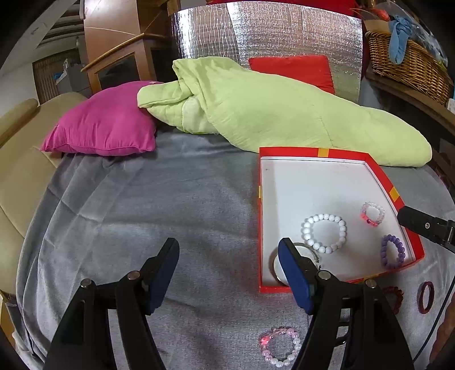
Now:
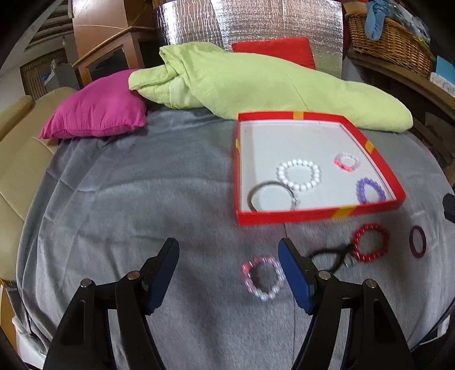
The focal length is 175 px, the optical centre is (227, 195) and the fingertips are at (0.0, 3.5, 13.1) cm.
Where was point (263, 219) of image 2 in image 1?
[284, 289]
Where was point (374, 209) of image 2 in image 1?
[394, 272]
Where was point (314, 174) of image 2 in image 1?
[340, 232]
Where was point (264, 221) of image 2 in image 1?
[285, 290]
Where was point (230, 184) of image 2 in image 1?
[249, 240]
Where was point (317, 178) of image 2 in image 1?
[343, 238]
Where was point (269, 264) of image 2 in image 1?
[287, 335]
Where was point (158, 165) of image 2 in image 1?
[168, 204]
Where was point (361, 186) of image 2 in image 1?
[384, 245]
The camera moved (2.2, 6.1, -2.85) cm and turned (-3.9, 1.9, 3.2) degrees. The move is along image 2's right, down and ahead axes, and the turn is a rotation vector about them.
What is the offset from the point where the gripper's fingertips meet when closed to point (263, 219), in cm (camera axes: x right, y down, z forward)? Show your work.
Same point in image 1: (284, 289)
Lens distortion: too large to triangulate
Estimated depth ≈ 19.9 cm
Right of the camera = (x - centre x) * depth / focal length = (263 - 227) * 19.9 / 175 = 4.1 cm
Down from the camera = (y - centre y) * depth / focal length = (219 - 195) * 19.9 / 175 = 2.7 cm
Offset = (right, down, depth) - fingertips = (4.1, 2.7, 19.9) - (0.0, 3.5, 13.1) = (4.1, -0.8, 6.8) cm
Between the fingers? no
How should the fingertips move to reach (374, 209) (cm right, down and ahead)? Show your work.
Same point in image 1: (394, 272)
Lens distortion: too large to triangulate
Estimated depth ≈ 17.7 cm
Right of the camera ≈ 20.4 cm
Down from the camera ≈ 1.9 cm
Offset = (right, down, depth) - fingertips = (20.4, 1.9, 17.7) - (0.0, 3.5, 13.1) = (20.4, -1.6, 4.6) cm
Between the fingers? no
